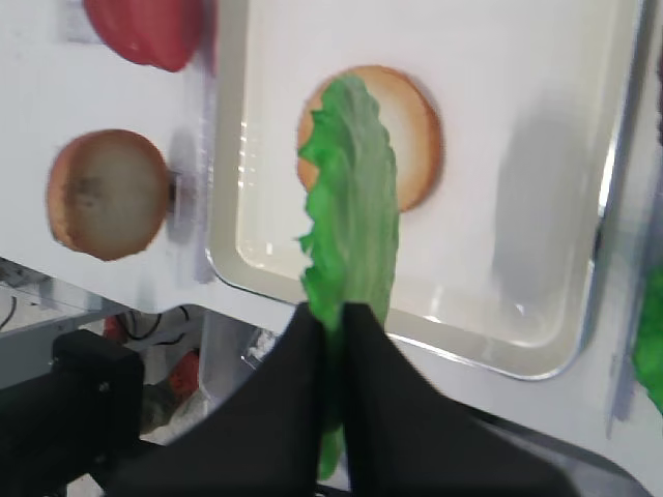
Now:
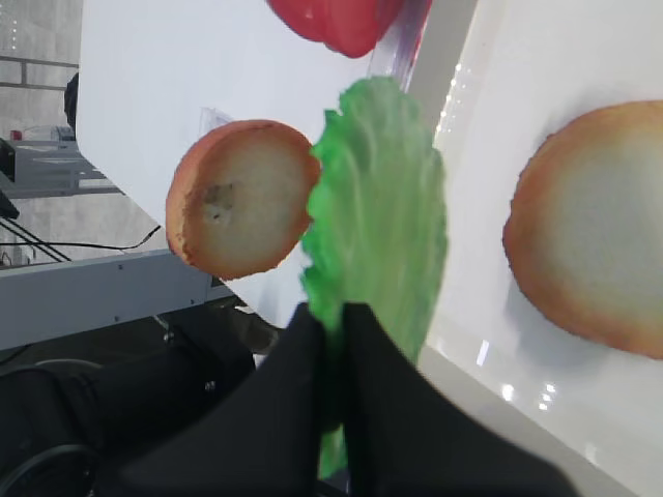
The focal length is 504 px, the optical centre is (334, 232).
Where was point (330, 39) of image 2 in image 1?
[153, 58]
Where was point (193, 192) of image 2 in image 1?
[67, 184]
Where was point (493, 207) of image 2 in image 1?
[291, 158]
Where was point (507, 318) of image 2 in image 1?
hidden
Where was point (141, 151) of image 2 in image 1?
out of view
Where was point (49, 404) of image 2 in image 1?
out of view
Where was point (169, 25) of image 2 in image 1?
[8, 90]
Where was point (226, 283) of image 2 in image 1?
[103, 293]
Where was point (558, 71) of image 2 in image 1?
[306, 63]
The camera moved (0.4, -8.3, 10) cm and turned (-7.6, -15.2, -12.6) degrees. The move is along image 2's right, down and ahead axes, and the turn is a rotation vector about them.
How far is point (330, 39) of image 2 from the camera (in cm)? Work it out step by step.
Same point in image 1: (153, 58)
Lens distortion: small
Without the rotation = (153, 58) rotated by (7.6, 15.2, 12.6) degrees = (336, -32)
Parallax in y = -32 - 39 = -71 px
Pixels from centre = -32 - 232 = -264 px
Depth = (focal length * move down - pixels from centre * move ahead) / parallax = (504 * (-8.3) - (-264) * 10) / (-71) = (-4183.2 - (-2640)) / (-71) = -1543.2 / (-71) = 21.7 cm
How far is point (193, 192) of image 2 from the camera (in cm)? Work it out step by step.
Same point in image 1: (67, 184)
Lens distortion: small
Without the rotation = (67, 184) rotated by (7.6, 15.2, 12.6) degrees = (237, 83)
Parallax in y = 83 - 192 = -109 px
Pixels from centre = 83 - 232 = -149 px
Depth = (focal length * move down - pixels from centre * move ahead) / parallax = (504 * (-8.3) - (-149) * 10) / (-109) = (-4183.2 - (-1490)) / (-109) = -2693.2 / (-109) = 24.7 cm
